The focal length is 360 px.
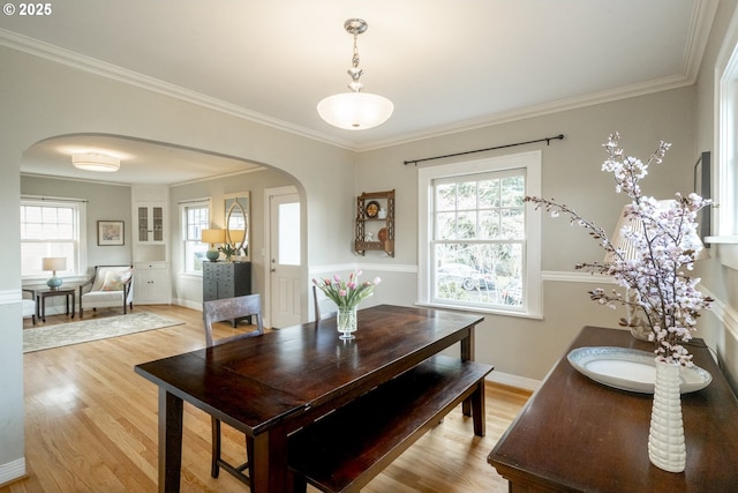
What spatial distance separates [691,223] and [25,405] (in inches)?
171

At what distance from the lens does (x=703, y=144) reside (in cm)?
215

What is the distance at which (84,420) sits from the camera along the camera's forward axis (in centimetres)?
270

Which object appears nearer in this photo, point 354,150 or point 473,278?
point 473,278

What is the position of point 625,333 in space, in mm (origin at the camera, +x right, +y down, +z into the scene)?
(1360, 458, 1902)

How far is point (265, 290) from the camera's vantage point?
548 centimetres

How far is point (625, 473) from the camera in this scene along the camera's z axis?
2.53 ft

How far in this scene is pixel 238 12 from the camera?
1859 millimetres

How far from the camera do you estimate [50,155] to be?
493 cm

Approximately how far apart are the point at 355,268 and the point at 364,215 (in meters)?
0.68

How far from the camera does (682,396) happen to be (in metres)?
1.12

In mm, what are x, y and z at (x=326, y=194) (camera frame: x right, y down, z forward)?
(-485, -598, 4133)

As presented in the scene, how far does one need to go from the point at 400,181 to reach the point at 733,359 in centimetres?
321

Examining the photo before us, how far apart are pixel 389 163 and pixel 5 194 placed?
323 cm

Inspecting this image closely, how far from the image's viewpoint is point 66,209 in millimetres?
6605

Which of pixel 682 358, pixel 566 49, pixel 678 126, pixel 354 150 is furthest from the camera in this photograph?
pixel 354 150

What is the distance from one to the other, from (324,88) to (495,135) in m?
1.72

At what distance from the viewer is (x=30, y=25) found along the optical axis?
77.5 inches

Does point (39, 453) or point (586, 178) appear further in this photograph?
point (586, 178)

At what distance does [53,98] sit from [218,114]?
1093 millimetres

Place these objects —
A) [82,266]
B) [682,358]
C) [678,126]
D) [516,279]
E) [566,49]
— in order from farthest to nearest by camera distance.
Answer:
[82,266] → [516,279] → [678,126] → [566,49] → [682,358]

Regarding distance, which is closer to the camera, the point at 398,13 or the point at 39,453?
the point at 398,13

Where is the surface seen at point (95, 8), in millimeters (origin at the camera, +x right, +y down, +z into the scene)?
(-1400, -1214, 1835)
